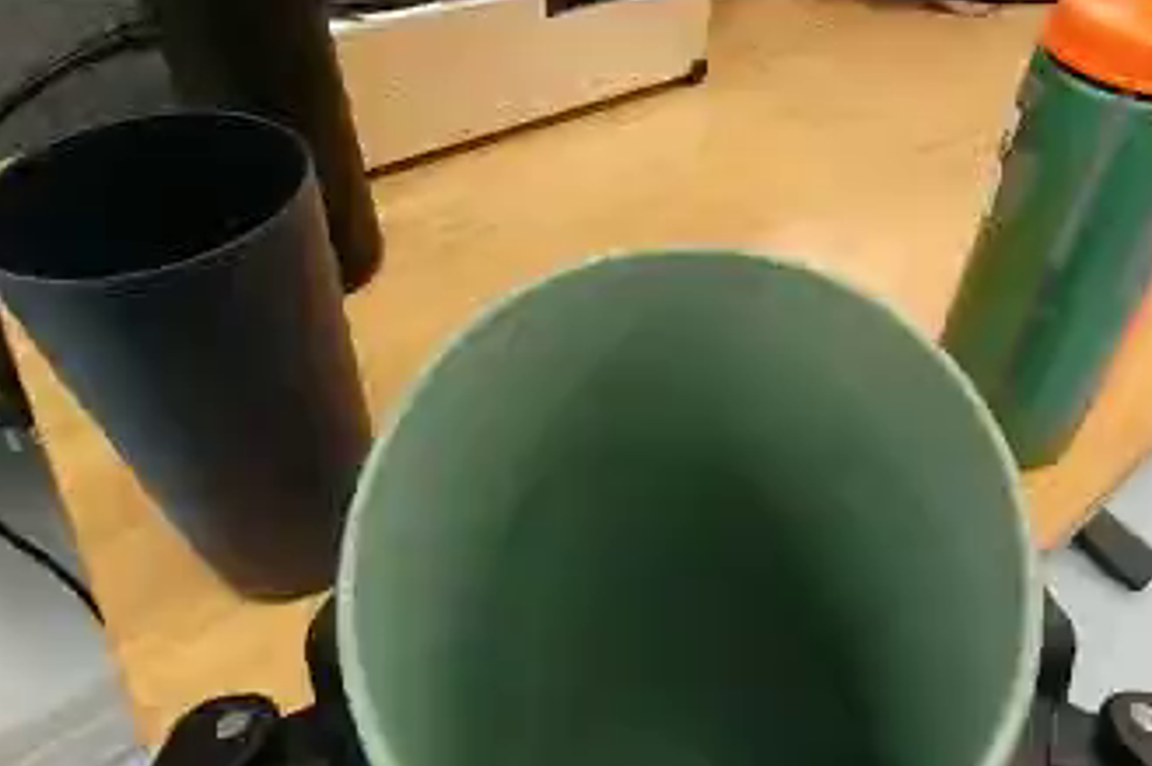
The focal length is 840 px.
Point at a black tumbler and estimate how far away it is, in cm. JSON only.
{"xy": [131, 218], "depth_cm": 27.2}
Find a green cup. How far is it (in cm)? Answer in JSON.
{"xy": [691, 561], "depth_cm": 16.9}
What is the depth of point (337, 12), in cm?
47.8
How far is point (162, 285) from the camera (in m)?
0.21
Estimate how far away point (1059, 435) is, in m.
0.37
